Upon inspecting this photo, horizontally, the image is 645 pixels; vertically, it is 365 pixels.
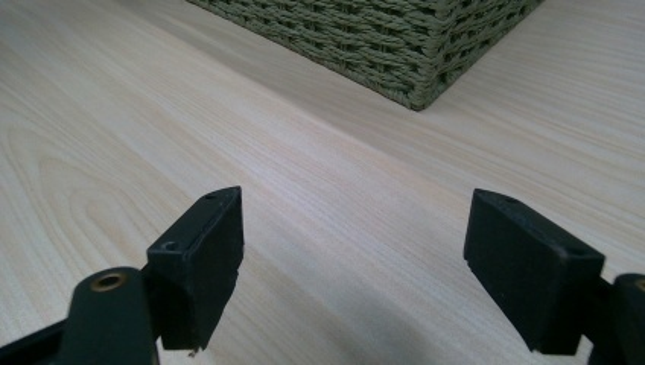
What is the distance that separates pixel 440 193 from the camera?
0.541 feet

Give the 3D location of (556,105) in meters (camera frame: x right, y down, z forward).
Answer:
(0.143, -0.047, 0.200)

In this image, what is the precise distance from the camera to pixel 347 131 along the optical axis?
0.194 metres

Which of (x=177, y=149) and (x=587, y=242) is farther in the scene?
(x=177, y=149)

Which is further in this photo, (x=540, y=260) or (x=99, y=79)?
(x=99, y=79)

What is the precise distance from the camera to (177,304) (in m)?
0.066

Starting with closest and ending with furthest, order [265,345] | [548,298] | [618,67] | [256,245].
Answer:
[548,298] → [265,345] → [256,245] → [618,67]

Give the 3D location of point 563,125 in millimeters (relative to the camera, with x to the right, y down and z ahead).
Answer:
(140, -33, 190)

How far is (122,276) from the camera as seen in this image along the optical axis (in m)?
0.064

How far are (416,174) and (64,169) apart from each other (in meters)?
0.194

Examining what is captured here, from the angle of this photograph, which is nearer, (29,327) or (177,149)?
(29,327)

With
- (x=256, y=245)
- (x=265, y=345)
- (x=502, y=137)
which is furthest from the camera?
(x=502, y=137)

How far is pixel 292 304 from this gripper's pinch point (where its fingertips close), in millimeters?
54

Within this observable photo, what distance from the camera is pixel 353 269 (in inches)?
5.65

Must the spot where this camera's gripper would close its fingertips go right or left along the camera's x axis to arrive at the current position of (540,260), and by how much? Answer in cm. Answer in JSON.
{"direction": "right", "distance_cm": 3.7}

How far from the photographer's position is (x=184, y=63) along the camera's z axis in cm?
24.3

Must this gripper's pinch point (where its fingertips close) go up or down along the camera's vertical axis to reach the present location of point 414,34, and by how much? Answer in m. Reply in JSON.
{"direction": "up", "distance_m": 0.084}

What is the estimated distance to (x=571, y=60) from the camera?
8.93 inches

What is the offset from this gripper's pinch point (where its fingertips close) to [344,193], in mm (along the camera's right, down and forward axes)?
(3, -1, 55)

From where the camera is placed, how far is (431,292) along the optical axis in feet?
0.447

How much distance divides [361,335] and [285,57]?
0.639 feet

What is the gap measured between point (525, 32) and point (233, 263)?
276 millimetres

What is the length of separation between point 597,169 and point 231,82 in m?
0.220

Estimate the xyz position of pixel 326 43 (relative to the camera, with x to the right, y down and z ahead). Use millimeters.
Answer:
(3, -92, 218)

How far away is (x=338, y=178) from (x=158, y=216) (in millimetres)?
92

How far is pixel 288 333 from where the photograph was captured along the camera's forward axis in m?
0.129

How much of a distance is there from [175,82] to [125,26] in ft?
0.342
